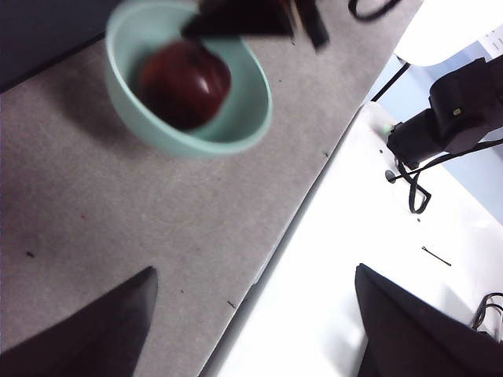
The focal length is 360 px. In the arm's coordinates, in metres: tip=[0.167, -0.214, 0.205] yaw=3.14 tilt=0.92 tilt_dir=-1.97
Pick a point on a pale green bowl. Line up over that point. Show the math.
Pale green bowl: at (140, 27)
Spot straight below the gripper: (150, 327)
Gap right in the image: about -0.051 m
Gap up in the image: about 0.188 m
Image right, in the arm's axes = (cos(yaw), sin(yaw)) = (cos(3.14), sin(3.14)) = (-1.000, 0.002)
Image up, in the arm's axes = (-sin(yaw), cos(yaw)) = (-0.002, -1.000)
Move = gap right * image right + gap up * image up = -0.051 * (-1.000, 0.002) + 0.188 * (-0.002, -1.000) = (0.051, -0.188) m
New position = tip + move = (0.167, -0.214) + (0.051, -0.188) = (0.218, -0.402) m
Length of the move = sqrt(0.051^2 + (-0.188)^2) = 0.195 m
Already lined up (within 0.02 m)? 0.195 >= 0.02, so no
